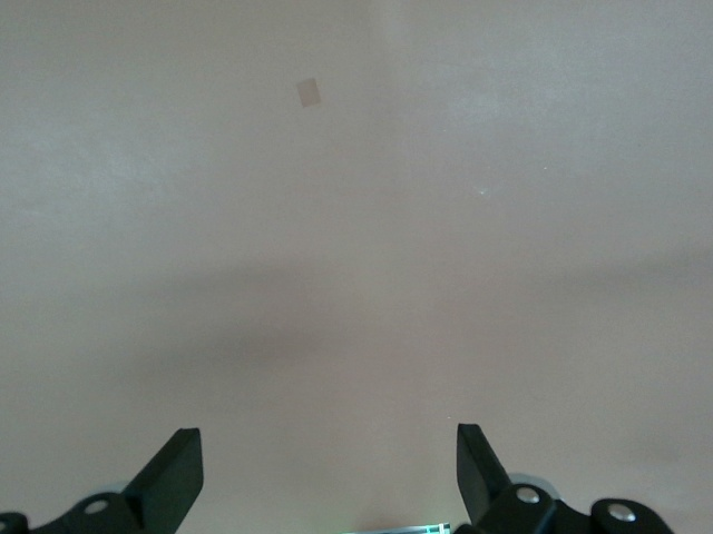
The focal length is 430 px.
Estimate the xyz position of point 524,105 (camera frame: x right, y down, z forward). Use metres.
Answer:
(0.199, -0.202, 0.519)

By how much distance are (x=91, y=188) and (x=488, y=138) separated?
0.507 m

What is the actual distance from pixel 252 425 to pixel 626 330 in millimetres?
540

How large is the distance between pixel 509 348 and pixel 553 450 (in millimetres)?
176

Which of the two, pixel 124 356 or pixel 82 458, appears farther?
pixel 82 458

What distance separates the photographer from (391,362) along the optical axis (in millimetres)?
598

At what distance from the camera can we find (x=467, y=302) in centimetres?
57.7

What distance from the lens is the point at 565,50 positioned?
505 mm

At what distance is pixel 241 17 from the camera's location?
0.502 meters

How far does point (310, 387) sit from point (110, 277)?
309mm

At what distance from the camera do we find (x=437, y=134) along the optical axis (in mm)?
529

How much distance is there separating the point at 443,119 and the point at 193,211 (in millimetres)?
337

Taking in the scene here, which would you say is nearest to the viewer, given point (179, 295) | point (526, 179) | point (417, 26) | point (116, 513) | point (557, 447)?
point (116, 513)

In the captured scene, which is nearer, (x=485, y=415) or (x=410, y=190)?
(x=410, y=190)

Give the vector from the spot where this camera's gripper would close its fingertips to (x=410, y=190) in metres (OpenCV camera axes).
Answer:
(0.074, -0.165, 0.381)

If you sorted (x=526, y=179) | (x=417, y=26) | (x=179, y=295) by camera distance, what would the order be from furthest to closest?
1. (x=179, y=295)
2. (x=526, y=179)
3. (x=417, y=26)

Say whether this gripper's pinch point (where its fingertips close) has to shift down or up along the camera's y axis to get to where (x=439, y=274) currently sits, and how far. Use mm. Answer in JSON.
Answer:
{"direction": "up", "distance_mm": 59}

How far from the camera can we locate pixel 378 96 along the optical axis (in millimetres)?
520

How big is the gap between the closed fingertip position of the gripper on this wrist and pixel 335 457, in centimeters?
51.7

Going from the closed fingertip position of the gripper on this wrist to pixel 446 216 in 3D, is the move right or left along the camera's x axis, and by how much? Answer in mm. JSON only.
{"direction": "right", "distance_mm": 120}

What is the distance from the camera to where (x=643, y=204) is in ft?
1.783

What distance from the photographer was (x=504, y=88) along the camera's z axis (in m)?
0.515

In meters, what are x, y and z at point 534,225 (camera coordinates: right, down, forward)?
(0.223, -0.060, 0.552)

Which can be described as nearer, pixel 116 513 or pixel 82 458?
pixel 116 513

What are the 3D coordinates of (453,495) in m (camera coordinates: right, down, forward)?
(0.142, 0.338, 0.647)

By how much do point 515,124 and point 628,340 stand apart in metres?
0.333

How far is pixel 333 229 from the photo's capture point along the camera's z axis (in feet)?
1.829
